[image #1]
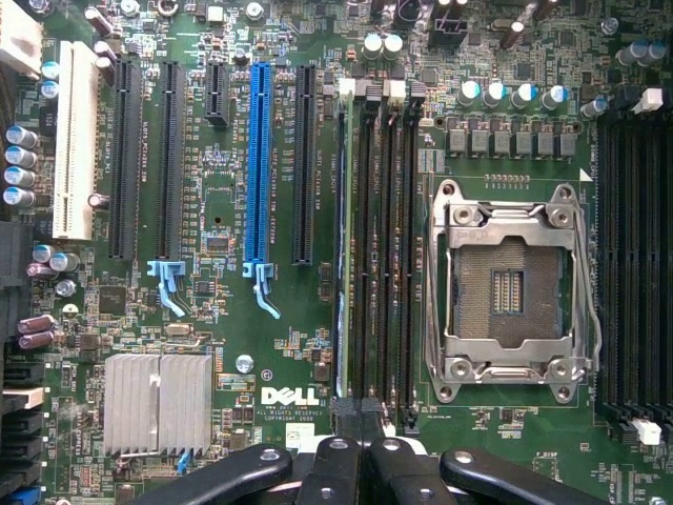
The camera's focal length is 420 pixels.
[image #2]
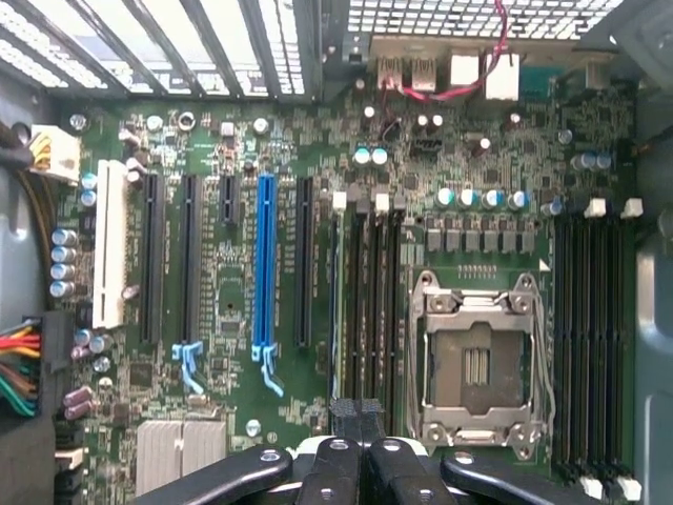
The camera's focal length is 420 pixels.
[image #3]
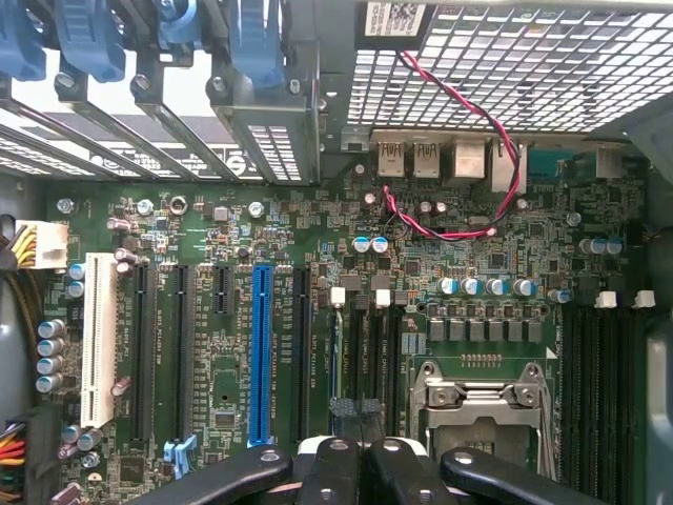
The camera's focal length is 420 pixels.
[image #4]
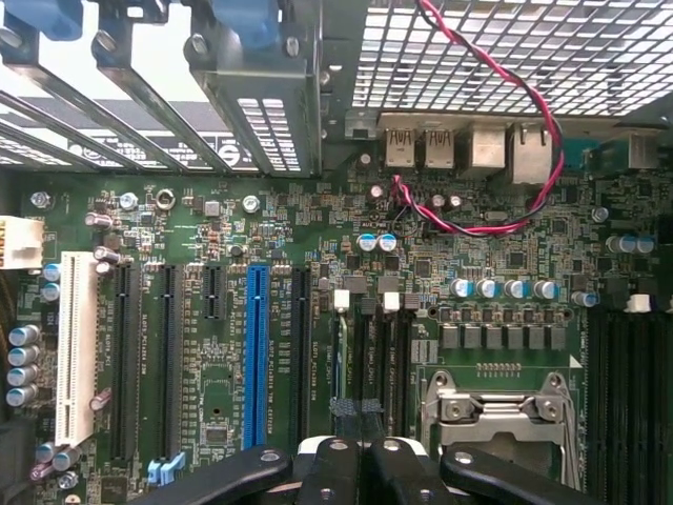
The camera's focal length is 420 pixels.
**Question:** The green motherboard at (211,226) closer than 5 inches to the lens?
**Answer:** No

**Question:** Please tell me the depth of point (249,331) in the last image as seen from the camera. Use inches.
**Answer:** About 7.6 inches

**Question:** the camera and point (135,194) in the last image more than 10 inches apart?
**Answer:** No

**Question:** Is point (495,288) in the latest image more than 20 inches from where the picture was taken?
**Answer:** No

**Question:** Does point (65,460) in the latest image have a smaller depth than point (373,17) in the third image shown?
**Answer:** No

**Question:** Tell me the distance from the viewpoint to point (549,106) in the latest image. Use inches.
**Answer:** About 6.3 inches

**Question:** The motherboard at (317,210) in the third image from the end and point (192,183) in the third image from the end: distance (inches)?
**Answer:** About 2.6 inches

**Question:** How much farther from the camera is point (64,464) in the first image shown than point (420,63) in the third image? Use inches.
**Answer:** 2.4 inches

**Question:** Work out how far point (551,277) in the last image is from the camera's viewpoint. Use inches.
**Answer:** About 8.0 inches

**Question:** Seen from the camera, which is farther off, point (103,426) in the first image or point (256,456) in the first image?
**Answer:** Point (103,426) in the first image

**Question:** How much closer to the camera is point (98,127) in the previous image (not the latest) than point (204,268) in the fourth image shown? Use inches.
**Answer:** 2.2 inches

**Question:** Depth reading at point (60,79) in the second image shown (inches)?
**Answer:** About 8.1 inches

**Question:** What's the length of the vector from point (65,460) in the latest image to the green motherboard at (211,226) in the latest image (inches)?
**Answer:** About 5.0 inches

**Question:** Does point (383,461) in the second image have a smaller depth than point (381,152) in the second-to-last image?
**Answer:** Yes

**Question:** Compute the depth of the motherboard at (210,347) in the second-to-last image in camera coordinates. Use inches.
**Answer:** About 8.6 inches

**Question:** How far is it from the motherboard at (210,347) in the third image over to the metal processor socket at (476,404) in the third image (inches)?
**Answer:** About 5.6 inches

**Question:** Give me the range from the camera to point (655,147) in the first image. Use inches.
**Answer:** About 7.8 inches

